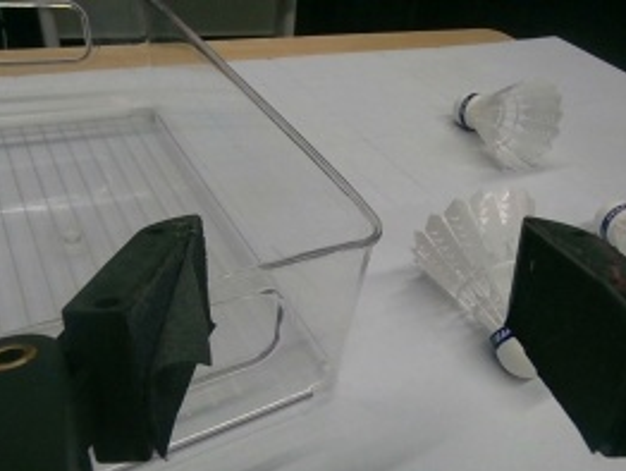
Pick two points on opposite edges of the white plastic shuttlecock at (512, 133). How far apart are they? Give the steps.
Actual span: about 5.6 cm
Edge pixels: (503, 89), (520, 166)
Apparent span = sqrt((520 - 503)^2 + (166 - 89)^2) = 79 px
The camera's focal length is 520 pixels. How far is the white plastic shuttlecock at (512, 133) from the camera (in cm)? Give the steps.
Depth = focal length * actual span / apparent span = 520 * 5.6 / 79 = 36.9 cm
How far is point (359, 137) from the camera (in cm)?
37.4
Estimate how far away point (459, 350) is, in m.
0.236
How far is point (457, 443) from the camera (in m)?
0.200
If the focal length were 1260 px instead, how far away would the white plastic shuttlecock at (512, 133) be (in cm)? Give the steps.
Depth = focal length * actual span / apparent span = 1260 * 5.6 / 79 = 89.3 cm
